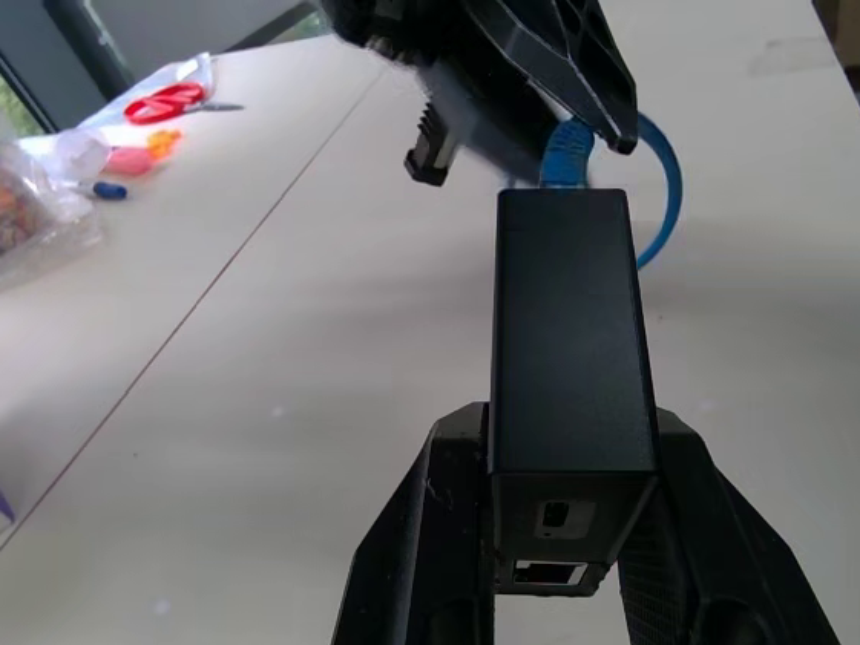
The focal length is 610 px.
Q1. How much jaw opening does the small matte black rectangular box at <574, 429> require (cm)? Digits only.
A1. 1.8

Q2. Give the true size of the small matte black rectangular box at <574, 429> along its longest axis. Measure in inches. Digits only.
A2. 2.4

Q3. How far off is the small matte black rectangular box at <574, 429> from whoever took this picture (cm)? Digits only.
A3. 6.7

